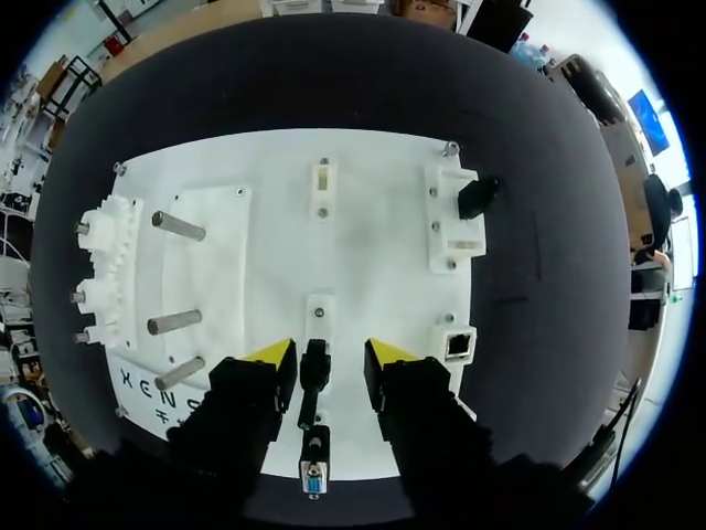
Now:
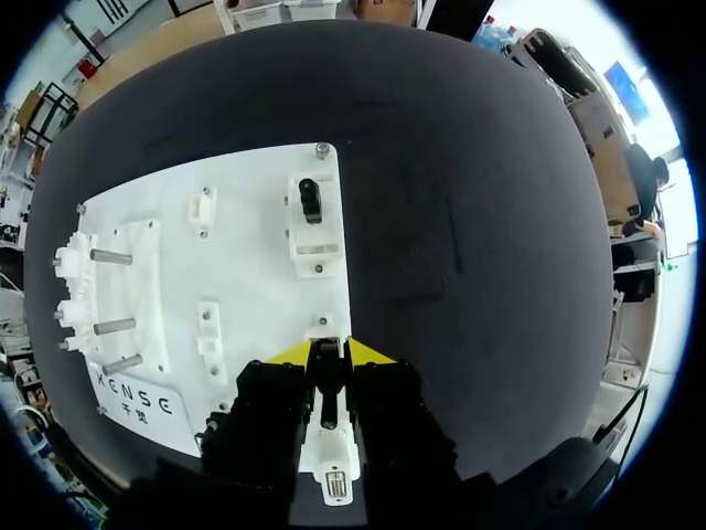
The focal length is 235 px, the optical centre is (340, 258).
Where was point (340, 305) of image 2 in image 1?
[462, 303]
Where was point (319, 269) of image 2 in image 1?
[451, 266]
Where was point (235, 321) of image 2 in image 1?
[355, 318]
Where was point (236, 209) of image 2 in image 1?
[363, 191]
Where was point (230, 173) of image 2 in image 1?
[352, 151]
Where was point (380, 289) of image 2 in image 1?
[487, 289]
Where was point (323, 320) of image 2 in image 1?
[450, 318]
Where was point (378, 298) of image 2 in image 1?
[486, 297]
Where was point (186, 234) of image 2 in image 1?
[296, 211]
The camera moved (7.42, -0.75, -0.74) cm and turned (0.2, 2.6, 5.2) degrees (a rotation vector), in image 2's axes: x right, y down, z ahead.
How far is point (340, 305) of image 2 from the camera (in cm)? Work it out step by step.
In image 1: (462, 303)
Lens distortion: too large to triangulate
Depth ≈ 14.2 cm
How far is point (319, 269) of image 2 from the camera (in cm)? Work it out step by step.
In image 1: (451, 266)
Lens distortion: too large to triangulate
Depth ≈ 14.0 cm
